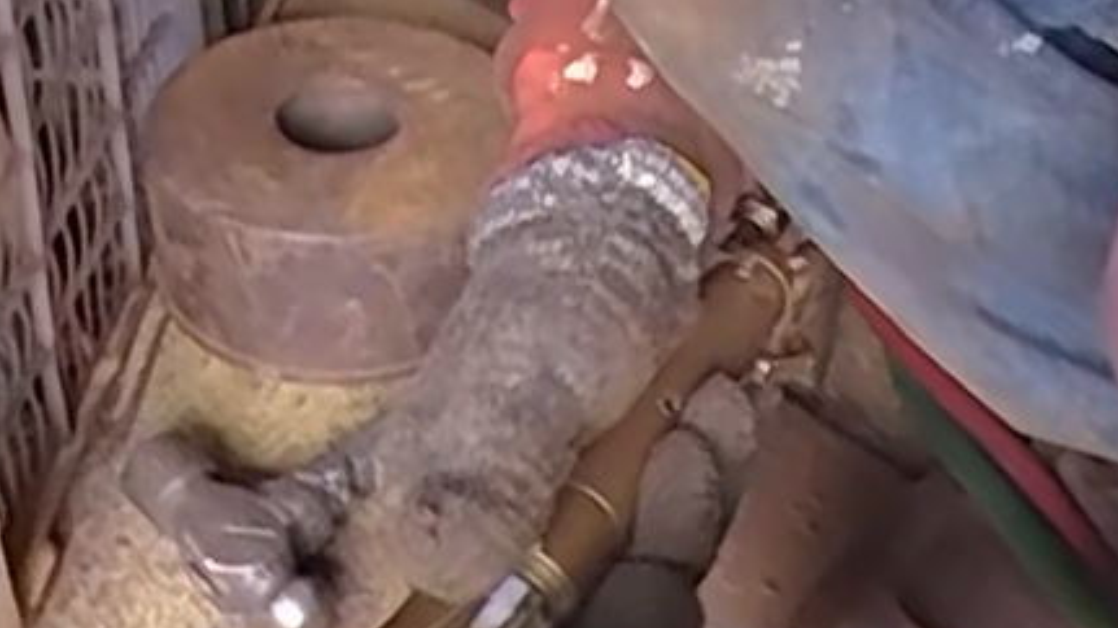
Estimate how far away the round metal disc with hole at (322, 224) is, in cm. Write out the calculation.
Opposite edges: (139, 146), (501, 143)
True size: about 16.2 cm
Size in the image = sqrt((501 - 139)^2 + (146 - 143)^2) = 362 px
Focal length: about 1520 px
Distance from the camera = focal length * true size / size in the image = 1520 * 16.2 / 362 = 68.0 cm
